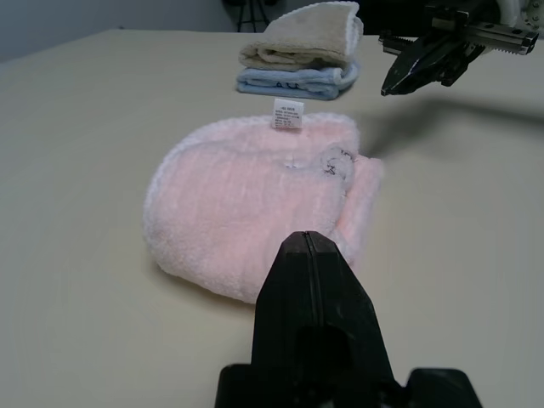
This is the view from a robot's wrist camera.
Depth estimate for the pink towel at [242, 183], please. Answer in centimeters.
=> 22.2 centimeters
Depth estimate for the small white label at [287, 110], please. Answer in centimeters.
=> 27.2 centimeters
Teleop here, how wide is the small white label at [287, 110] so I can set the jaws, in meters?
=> 0.023 meters
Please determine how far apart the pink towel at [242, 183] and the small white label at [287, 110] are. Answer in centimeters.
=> 8.7 centimeters
